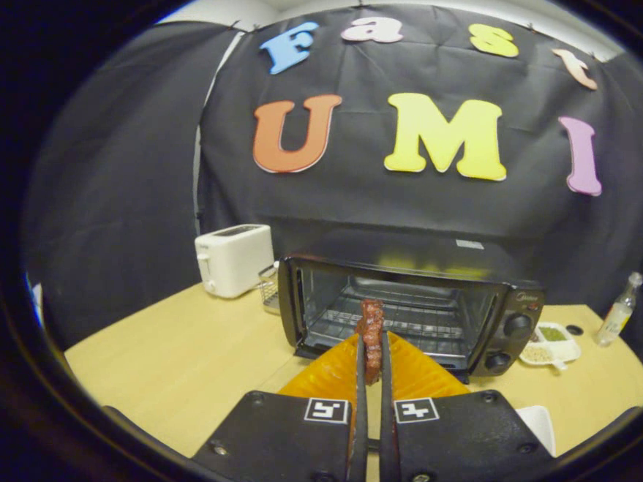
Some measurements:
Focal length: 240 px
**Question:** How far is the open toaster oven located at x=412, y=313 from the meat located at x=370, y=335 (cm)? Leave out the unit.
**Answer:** 30.3

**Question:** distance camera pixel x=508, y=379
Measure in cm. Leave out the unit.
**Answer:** 20.8

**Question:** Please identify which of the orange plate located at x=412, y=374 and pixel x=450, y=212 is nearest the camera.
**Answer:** orange plate located at x=412, y=374

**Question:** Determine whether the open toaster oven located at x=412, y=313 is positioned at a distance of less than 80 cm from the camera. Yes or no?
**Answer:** yes

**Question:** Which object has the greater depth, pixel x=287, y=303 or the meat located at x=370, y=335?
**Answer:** pixel x=287, y=303

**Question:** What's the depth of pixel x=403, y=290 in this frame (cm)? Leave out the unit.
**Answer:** 46.5

